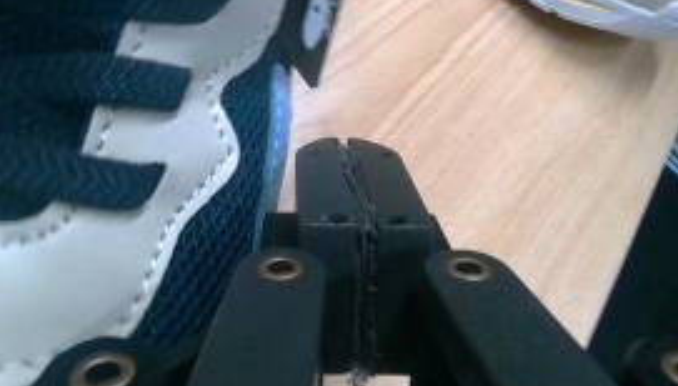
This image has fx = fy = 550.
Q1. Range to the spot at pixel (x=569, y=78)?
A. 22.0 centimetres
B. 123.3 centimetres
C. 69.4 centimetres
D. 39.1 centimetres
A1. A.

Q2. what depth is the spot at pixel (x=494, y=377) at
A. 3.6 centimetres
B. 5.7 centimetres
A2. B.

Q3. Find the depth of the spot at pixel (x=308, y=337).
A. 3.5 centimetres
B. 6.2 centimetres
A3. B.

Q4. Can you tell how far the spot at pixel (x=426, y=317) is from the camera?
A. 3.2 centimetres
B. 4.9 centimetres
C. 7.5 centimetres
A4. C.

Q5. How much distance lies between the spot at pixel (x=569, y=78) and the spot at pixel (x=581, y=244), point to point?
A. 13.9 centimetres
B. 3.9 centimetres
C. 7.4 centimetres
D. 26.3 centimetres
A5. C.

